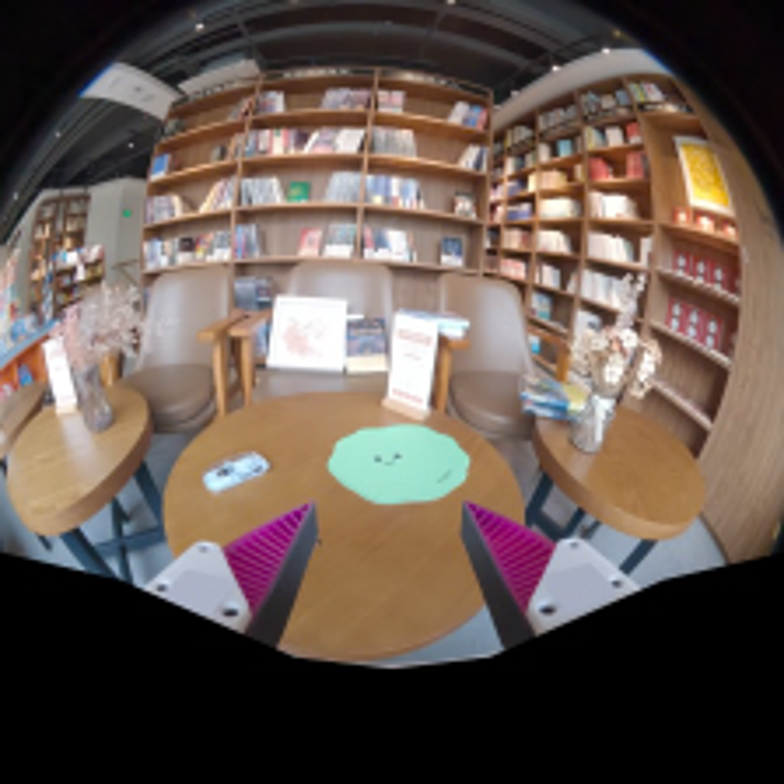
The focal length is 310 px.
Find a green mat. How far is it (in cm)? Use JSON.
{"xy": [397, 463], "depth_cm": 52.6}
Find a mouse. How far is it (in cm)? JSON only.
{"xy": [236, 470], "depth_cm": 43.0}
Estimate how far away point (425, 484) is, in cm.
48.2
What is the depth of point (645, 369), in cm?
42.5
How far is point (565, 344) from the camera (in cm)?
117.7
